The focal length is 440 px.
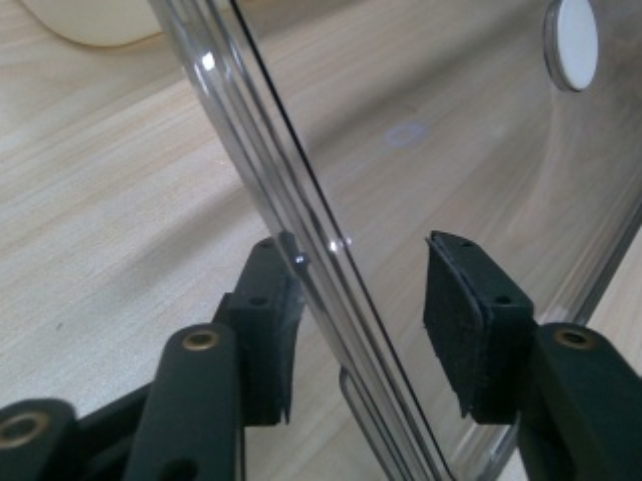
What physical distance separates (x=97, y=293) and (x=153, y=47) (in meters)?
0.115

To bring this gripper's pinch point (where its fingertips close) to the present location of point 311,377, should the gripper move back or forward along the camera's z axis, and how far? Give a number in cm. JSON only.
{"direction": "forward", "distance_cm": 3.0}

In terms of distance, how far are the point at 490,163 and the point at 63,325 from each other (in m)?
0.196

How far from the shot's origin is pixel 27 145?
0.504 feet

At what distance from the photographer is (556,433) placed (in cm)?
6.2

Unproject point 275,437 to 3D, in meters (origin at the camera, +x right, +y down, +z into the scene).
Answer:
(-0.014, 0.060, 0.133)

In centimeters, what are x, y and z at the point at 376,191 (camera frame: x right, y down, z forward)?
(2.4, -2.1, 18.9)

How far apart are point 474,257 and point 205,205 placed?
0.106m

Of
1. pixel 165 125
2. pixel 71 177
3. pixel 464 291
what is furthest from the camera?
pixel 165 125

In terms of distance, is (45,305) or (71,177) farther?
(71,177)

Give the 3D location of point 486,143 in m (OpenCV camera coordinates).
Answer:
(0.085, -0.050, 0.224)

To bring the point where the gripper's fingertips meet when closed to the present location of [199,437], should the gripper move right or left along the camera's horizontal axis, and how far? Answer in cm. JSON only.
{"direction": "left", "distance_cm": 2.4}

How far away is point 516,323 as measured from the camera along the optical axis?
0.070 metres

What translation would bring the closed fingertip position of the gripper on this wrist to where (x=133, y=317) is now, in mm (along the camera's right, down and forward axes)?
(-69, 17, 24)

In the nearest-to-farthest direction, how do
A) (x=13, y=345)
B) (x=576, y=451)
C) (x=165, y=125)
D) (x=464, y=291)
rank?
(x=576, y=451) → (x=464, y=291) → (x=13, y=345) → (x=165, y=125)

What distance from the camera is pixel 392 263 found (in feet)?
0.572

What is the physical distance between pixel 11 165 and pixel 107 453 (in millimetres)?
130

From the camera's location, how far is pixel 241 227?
0.533 feet

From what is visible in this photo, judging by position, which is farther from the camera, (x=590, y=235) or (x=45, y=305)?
(x=590, y=235)

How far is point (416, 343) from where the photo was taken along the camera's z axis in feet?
0.528

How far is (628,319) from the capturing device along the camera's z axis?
7.68 inches

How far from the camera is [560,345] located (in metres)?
0.066

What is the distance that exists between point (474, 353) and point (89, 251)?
0.125 meters

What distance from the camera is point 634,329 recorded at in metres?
0.193

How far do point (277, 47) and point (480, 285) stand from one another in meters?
0.178

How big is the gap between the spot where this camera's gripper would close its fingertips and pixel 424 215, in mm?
86
